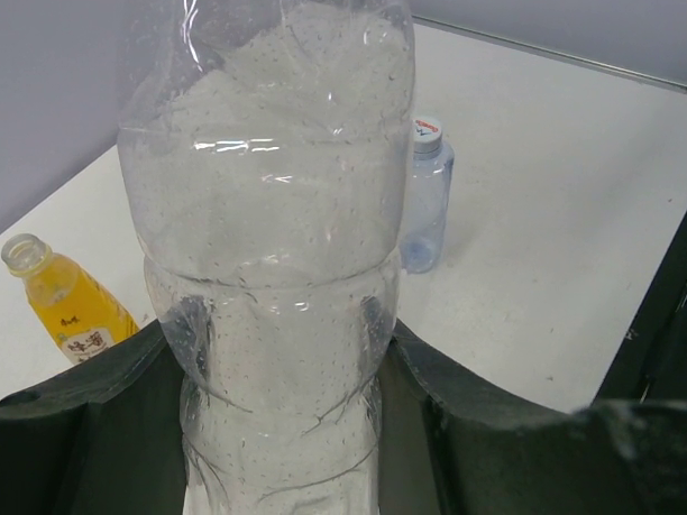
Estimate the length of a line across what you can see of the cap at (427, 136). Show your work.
True size ~ 3.1 cm
Edges: (427, 117), (427, 153)
Size in the image = 153 - 117 = 36 px
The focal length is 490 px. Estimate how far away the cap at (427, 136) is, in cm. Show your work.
Distance from the camera = focal length * true size / size in the image = 490 * 3.1 / 36 = 42.2 cm
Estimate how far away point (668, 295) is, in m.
0.48
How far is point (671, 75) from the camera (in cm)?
69.1
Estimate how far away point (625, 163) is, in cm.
58.1
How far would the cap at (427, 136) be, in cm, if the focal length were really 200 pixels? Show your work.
Distance from the camera = focal length * true size / size in the image = 200 * 3.1 / 36 = 17.2 cm
